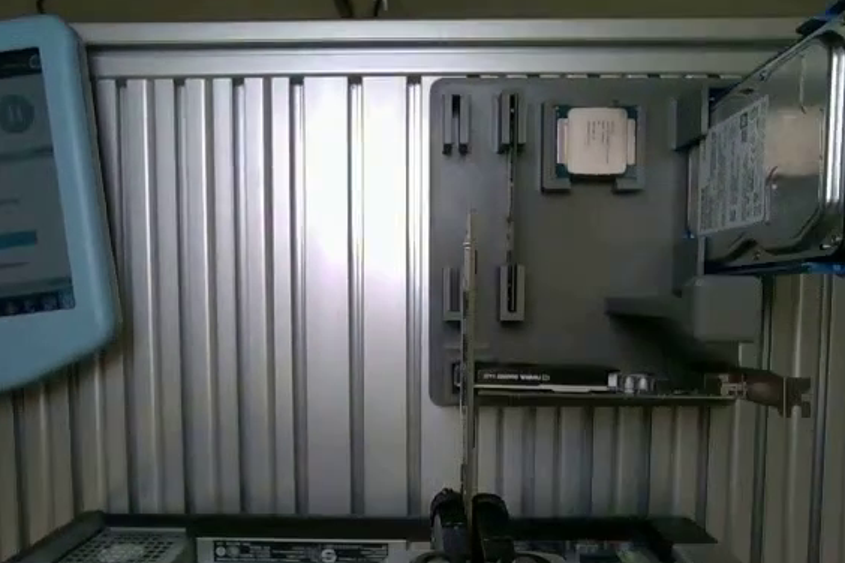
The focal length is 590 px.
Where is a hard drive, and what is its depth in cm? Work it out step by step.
Position in the image: (769, 168)
Edge pixels: (767, 61), (781, 263)
Size in the image = √((781 − 767)² + (263 − 61)²) = 202 px
Real size ≈ 10.4 cm
Distance from the camera = focal length × real size / size in the image = 590 × 10.4 / 202 = 30.4 cm
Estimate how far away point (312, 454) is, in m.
0.41
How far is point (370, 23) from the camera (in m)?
0.39
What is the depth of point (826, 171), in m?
0.24
